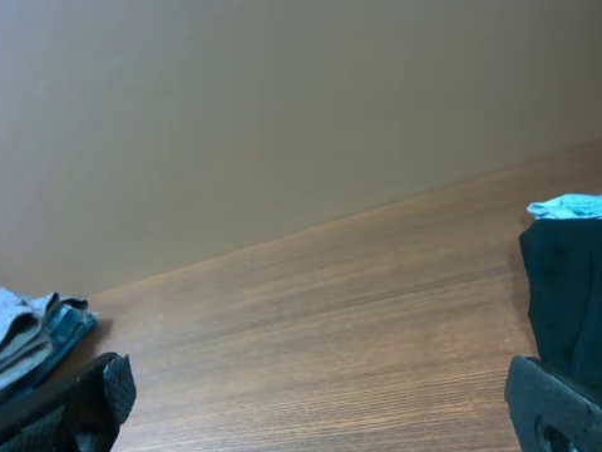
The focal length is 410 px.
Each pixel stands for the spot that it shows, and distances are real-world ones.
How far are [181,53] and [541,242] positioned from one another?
1.621ft

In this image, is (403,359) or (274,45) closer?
(403,359)

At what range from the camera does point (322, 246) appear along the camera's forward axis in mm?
583

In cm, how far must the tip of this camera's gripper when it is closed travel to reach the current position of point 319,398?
27.1

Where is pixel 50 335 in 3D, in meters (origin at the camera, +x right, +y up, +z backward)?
(-0.350, -0.154, -0.582)

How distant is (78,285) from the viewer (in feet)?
2.646

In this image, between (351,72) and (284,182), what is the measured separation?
7.52 inches

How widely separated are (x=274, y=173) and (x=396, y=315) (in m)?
0.317

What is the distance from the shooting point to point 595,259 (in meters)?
0.313

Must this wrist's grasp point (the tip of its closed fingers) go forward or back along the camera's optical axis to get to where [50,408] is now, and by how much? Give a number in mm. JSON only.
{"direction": "back", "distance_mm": 24}

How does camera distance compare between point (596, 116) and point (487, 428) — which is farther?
point (596, 116)

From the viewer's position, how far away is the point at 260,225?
675 mm

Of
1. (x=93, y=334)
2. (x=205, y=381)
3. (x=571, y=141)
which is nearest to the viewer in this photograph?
(x=205, y=381)

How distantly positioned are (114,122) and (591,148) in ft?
2.196

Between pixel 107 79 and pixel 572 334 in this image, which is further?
pixel 107 79

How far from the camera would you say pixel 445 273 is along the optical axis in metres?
0.414

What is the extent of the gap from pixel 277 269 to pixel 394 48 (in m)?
0.331

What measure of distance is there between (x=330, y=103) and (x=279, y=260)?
23.4 cm

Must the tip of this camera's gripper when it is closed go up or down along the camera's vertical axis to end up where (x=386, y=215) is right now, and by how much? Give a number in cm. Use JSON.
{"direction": "up", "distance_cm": 5.0}

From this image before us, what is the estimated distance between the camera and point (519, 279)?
0.362 m

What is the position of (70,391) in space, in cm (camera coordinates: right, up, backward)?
(-4.2, -3.0, -7.6)

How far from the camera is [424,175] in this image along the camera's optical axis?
58.6 centimetres

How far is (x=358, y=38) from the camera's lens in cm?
50.9

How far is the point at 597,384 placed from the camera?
0.234m

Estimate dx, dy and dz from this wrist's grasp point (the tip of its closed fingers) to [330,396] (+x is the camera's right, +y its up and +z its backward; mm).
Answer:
(21, -107, -244)

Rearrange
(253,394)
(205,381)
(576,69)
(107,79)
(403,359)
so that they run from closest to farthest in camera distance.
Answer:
(403,359), (253,394), (205,381), (576,69), (107,79)

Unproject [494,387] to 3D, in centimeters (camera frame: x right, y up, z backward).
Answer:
(13.7, -11.4, -28.1)
